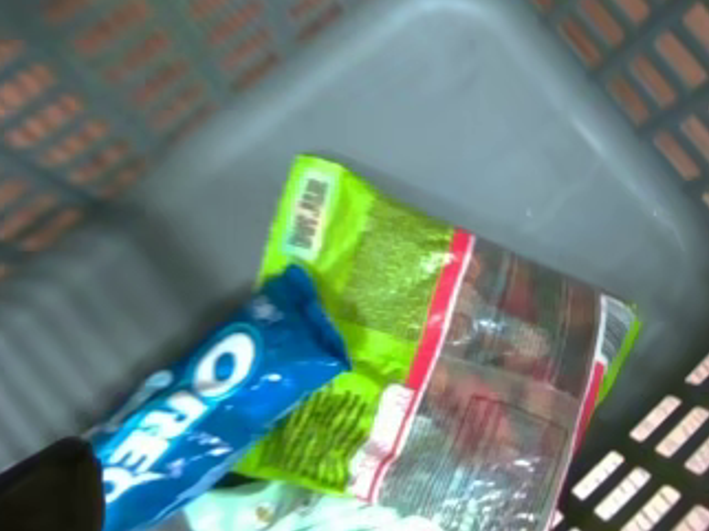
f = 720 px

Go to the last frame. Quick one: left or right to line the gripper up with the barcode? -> right
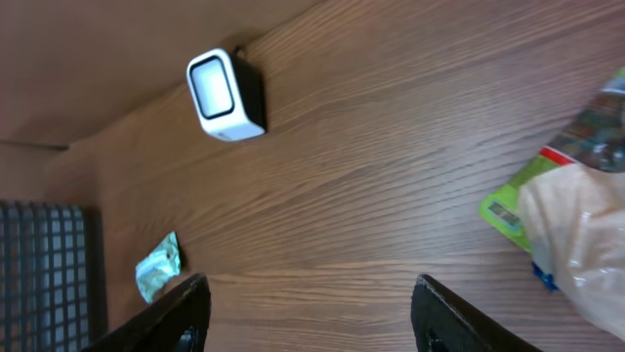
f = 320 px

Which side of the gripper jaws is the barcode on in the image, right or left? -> right
